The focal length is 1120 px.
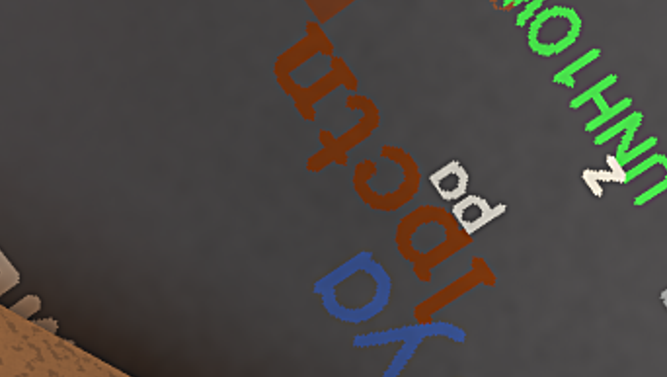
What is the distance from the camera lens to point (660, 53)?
166 mm

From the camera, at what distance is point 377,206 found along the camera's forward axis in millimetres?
175

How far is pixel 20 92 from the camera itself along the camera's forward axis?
0.579 ft

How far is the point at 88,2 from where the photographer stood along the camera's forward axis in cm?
17.3

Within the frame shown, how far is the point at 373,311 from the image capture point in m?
0.179

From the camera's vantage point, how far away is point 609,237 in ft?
0.566

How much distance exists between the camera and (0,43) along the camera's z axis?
0.575 feet

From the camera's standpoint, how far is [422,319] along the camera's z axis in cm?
17.8

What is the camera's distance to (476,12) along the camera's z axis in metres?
0.167
